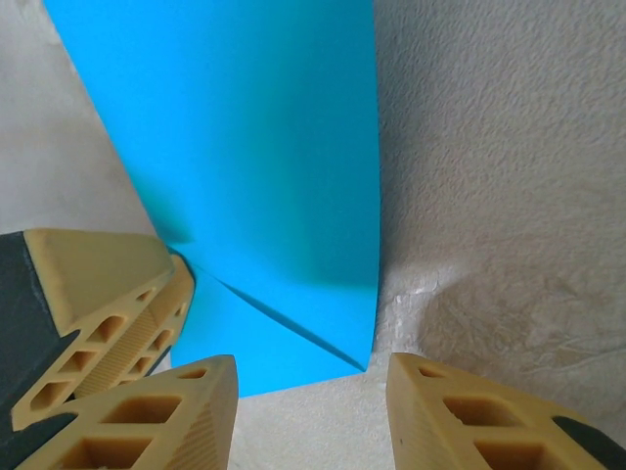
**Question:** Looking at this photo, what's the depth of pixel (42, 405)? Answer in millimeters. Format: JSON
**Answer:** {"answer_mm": 110}

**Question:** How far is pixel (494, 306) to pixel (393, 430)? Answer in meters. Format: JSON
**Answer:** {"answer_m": 0.04}

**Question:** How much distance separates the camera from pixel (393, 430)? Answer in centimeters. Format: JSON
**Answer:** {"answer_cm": 9}

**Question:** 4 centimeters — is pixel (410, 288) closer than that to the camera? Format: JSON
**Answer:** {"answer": false}

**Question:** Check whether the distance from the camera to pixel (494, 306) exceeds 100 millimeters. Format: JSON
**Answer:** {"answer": false}

